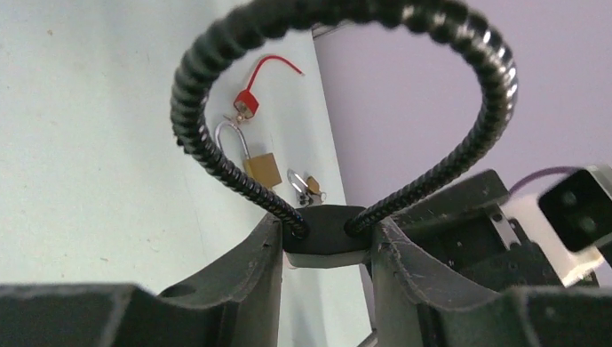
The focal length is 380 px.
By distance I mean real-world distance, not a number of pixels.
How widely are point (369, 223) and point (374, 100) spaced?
0.768 metres

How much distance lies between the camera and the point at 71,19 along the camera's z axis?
0.384m

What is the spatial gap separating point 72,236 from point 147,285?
0.278ft

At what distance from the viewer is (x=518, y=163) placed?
711 millimetres

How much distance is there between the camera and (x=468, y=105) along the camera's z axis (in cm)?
76.2

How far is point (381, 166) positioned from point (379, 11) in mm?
816

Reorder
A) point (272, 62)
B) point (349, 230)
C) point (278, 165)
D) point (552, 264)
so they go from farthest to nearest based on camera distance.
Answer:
point (272, 62), point (278, 165), point (552, 264), point (349, 230)

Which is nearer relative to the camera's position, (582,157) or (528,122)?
(582,157)

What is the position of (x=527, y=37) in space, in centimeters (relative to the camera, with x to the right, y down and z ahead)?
(43.5, -26.6, 71.2)

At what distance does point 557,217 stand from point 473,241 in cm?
5.5

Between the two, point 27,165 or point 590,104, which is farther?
point 590,104

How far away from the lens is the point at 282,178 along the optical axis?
64.2cm

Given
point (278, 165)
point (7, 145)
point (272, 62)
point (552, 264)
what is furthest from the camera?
point (272, 62)

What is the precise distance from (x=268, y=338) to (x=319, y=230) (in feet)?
0.158

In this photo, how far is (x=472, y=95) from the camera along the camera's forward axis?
2.495 ft

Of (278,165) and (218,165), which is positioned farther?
(278,165)

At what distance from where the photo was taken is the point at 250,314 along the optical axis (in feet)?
0.252

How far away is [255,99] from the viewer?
23.27 inches

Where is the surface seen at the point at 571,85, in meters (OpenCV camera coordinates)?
(0.496, -0.164, 0.671)

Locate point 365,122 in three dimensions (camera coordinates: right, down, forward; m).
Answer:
(0.139, -0.118, 0.874)

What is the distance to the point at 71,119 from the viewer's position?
361 millimetres

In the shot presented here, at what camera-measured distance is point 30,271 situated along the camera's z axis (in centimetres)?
30.6

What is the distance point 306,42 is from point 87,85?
551 mm
